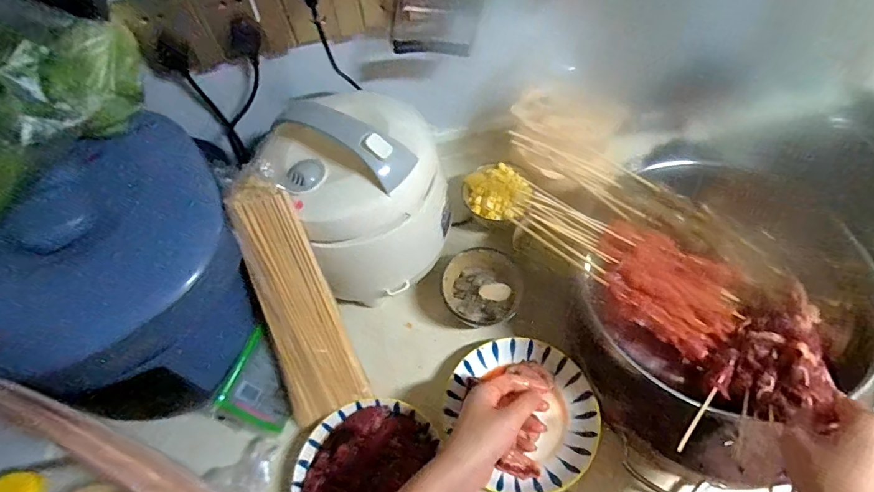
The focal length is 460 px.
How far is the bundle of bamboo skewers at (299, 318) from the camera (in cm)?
53.3
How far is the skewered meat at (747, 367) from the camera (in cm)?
44.4
